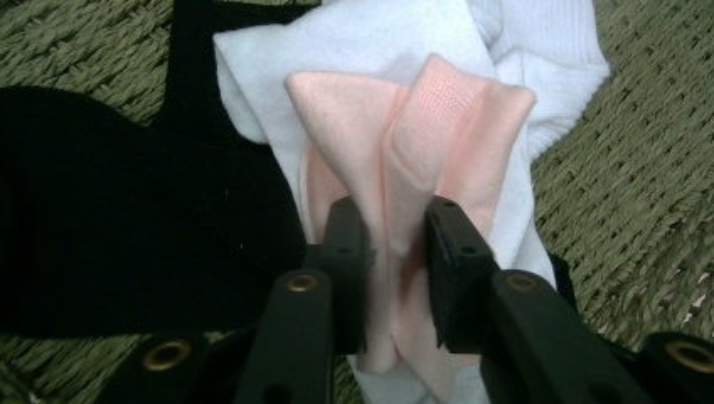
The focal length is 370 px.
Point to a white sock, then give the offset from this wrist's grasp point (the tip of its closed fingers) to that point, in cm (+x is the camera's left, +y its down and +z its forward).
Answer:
[337,42], offset (1.7, -5.9, 0.8)

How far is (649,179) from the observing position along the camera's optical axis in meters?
0.173

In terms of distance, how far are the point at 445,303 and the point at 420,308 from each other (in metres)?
0.018

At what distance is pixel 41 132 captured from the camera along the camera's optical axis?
11.2cm

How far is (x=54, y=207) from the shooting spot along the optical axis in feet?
0.378

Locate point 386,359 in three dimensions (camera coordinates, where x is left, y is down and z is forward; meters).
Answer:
(-0.008, 0.041, 0.094)

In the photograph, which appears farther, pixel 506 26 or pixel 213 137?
pixel 506 26

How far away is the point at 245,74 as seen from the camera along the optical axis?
0.389ft

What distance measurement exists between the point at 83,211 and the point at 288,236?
0.066m

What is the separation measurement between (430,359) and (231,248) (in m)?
0.072

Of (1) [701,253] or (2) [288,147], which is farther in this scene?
(1) [701,253]

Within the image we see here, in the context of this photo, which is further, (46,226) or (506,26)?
(506,26)

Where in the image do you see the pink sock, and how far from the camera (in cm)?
[421, 143], 9.2 cm

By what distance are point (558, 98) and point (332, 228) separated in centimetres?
10.5

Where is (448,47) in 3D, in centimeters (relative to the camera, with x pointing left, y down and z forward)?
(-3.1, -5.1, 12.2)

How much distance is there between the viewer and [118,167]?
0.116 metres

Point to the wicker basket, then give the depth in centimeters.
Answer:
(640, 169), 17.3 centimeters

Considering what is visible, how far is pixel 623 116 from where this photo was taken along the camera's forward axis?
17.2 cm

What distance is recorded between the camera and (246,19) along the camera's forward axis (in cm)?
13.2

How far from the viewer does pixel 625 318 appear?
0.167 meters
